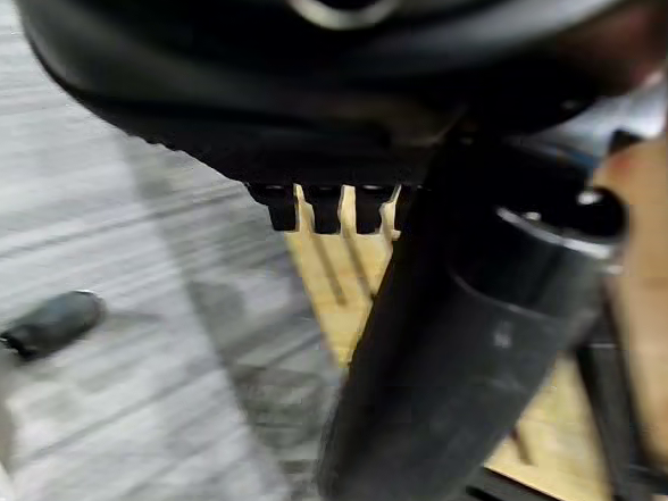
nearer item, the spot at x=159, y=175 vs the spot at x=627, y=194: The spot at x=627, y=194.
the spot at x=251, y=330 / the spot at x=595, y=444 distance: 55 cm.
the spot at x=251, y=330 camera distance: 67 cm.
the spot at x=153, y=479 camera distance: 57 cm.
